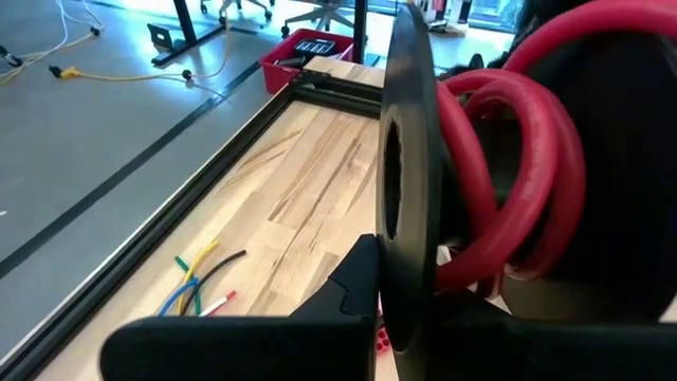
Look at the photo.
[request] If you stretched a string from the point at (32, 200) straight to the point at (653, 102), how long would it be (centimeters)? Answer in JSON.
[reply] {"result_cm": 209}
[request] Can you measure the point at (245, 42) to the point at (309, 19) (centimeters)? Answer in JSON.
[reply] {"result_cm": 55}
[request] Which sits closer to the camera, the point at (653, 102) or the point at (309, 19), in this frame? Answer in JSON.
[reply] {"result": "point at (653, 102)"}
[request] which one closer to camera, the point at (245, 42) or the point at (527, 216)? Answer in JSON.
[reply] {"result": "point at (527, 216)"}
